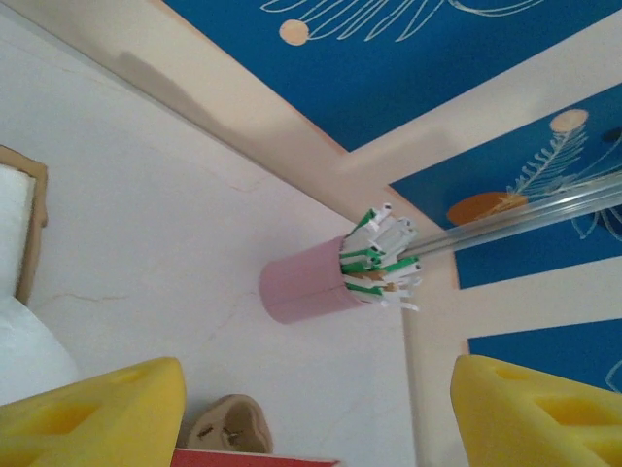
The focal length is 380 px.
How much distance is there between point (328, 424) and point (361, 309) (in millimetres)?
236

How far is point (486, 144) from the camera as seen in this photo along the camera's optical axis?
0.64 meters

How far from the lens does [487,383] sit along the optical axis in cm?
7.6

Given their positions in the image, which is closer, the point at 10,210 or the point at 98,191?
the point at 10,210

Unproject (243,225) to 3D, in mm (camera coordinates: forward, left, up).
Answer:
(607, 108, 12)

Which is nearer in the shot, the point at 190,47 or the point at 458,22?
the point at 458,22

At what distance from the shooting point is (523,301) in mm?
781

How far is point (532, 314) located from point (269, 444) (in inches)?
23.20

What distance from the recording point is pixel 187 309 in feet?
1.60

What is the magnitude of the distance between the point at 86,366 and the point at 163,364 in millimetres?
373

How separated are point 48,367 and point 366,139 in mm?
527

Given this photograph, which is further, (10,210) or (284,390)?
(284,390)

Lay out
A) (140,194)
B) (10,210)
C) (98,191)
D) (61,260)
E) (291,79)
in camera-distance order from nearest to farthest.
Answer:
1. (10,210)
2. (61,260)
3. (98,191)
4. (140,194)
5. (291,79)

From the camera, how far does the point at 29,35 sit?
1.457 feet

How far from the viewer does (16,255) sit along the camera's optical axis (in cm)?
34.3

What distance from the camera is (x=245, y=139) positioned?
0.65 m

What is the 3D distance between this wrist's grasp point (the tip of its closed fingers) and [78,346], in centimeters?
38.5

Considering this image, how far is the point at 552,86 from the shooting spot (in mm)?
534

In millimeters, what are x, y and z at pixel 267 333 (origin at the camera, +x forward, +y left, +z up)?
(576, 66, -151)

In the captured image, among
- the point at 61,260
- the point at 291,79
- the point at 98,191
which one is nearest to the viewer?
the point at 61,260

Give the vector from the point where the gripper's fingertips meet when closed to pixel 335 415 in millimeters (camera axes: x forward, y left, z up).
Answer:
(538, -39, -269)

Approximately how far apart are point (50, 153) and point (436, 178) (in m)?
0.62

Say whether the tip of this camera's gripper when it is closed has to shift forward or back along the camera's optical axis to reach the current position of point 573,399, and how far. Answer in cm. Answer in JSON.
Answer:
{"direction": "back", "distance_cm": 2.4}

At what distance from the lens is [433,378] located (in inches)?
33.16

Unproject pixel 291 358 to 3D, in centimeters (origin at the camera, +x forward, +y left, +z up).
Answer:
(59.7, 3.2, -19.6)

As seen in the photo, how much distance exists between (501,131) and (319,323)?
44.2 centimetres

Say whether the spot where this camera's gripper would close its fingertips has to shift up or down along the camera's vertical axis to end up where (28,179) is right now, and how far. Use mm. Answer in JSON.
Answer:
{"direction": "up", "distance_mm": 84}
